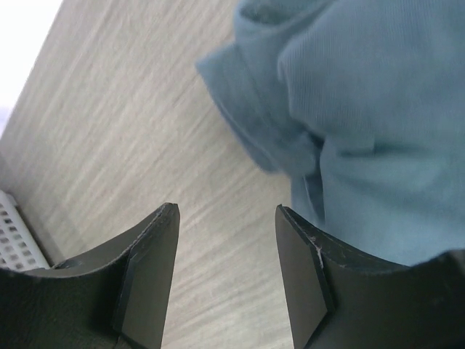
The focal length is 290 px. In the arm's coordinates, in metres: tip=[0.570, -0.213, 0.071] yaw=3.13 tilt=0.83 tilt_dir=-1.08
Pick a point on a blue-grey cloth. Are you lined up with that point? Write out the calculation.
Blue-grey cloth: pixel (339, 94)
Spot straight below the gripper: (260, 192)
Error right in the picture ~ 0.049 m
Error up in the picture ~ 0.060 m
Picture right, in the arm's axes = (cos(yaw), sin(yaw)) = (cos(3.13), sin(3.13)) = (-1.000, 0.012)
Picture up, in the arm's axes = (-sin(yaw), cos(yaw)) = (-0.012, -1.000)
Move = error right * picture right + error up * picture up = 0.049 * (-1.000, 0.012) + 0.060 * (-0.012, -1.000) = (-0.050, -0.059) m
Target = tip + move = (0.570, -0.213) + (-0.050, -0.059) = (0.520, -0.272) m
Distance to move = sqrt((-0.050)**2 + (-0.059)**2) = 0.077 m
Lined up (within 0.02 m)? 0.077 >= 0.02, so no
